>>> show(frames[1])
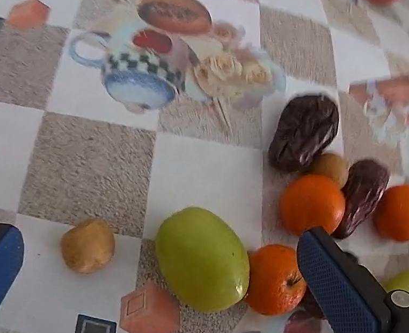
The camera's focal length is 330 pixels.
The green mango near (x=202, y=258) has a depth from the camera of 13.8 cm.
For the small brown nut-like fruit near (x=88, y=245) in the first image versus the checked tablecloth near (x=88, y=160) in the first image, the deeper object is the checked tablecloth.
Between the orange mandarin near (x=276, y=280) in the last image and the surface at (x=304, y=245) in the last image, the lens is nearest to the surface at (x=304, y=245) in the last image.
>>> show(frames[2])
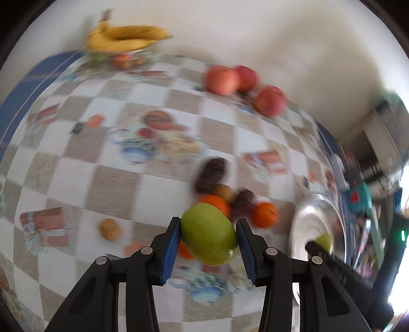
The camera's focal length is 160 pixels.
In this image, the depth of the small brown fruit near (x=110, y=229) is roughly 13.3 cm.
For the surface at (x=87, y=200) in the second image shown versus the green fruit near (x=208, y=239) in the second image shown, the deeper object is the surface at (x=87, y=200) in the second image shown.
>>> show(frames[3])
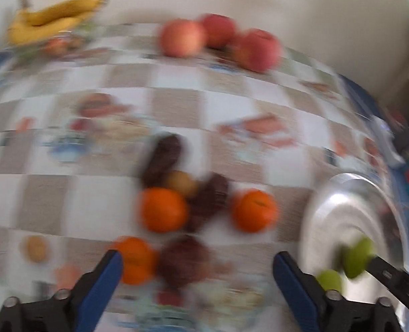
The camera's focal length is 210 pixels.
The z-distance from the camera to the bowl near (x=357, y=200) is 22.4 cm.
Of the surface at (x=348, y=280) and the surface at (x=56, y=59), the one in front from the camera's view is the surface at (x=348, y=280).
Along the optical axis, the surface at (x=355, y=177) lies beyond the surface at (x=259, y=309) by 6.5 cm.
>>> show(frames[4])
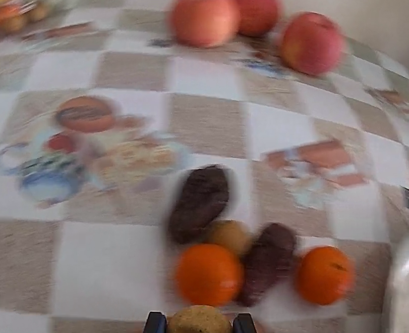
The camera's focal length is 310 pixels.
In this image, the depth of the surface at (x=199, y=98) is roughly 26.8 cm.
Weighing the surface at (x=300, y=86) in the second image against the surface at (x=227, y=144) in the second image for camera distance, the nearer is the surface at (x=227, y=144) in the second image.
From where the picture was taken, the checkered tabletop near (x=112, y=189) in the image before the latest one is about 17.4 cm away.
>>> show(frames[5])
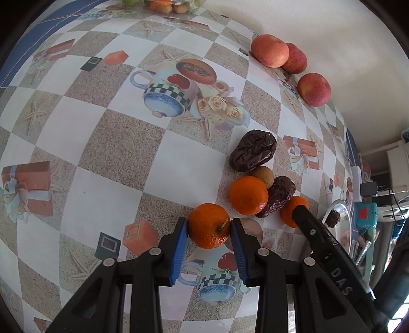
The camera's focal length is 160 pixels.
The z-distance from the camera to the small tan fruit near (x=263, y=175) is 14.7 cm.
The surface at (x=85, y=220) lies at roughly 9.9 cm from the camera.
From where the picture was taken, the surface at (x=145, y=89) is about 13.4 cm away.
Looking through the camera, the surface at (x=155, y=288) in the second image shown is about 13.8 cm away.
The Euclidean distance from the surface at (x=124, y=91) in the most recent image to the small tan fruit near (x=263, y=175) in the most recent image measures 16.5 cm.
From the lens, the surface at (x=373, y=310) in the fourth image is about 19.4 cm away.
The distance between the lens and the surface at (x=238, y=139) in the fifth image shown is 16.8 cm.
